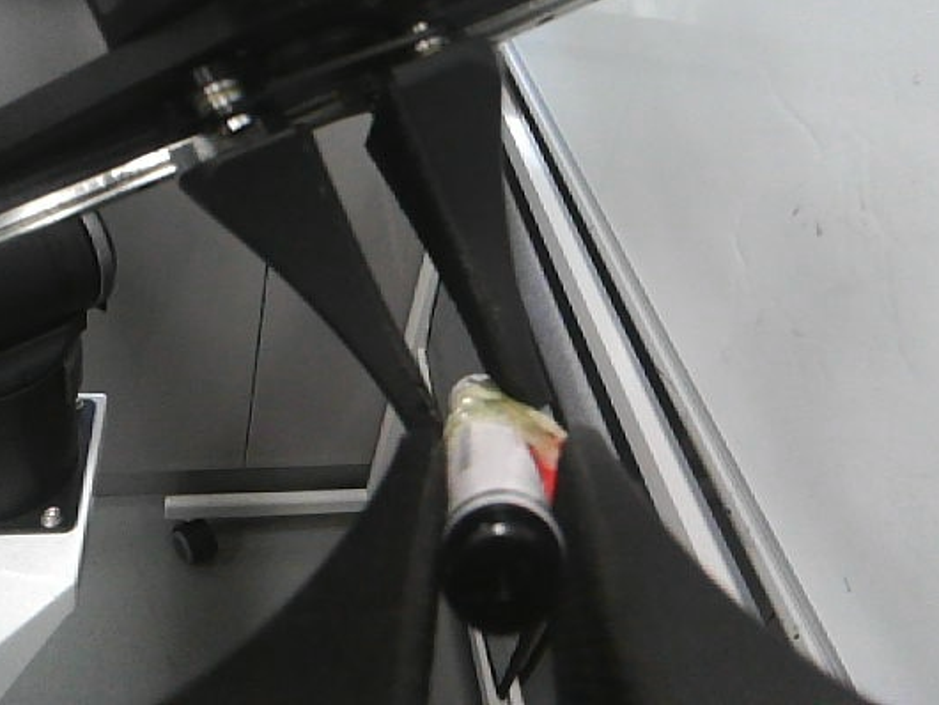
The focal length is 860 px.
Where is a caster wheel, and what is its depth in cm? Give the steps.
Location: (192, 537)
Opposite edges: (189, 520), (199, 564)
Span in pixels = √((199 − 189)² + (564 − 520)²) = 45 px
Real span ≈ 6.1 cm
Depth = focal length × real span / span in pixels = 860 × 6.1 / 45 = 116.6 cm
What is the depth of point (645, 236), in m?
0.514
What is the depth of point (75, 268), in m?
0.341
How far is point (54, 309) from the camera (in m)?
0.343
